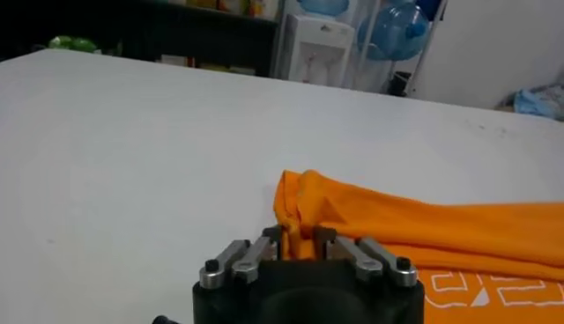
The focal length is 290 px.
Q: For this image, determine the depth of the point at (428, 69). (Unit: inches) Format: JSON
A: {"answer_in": 76.1}
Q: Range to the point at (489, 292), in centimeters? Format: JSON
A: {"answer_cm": 20.6}
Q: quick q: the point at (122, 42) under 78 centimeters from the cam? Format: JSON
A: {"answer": false}
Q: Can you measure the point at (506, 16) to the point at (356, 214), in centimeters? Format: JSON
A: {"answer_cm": 228.0}
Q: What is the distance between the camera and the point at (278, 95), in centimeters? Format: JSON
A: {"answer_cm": 54.1}
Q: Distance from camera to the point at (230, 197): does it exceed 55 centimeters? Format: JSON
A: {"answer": false}
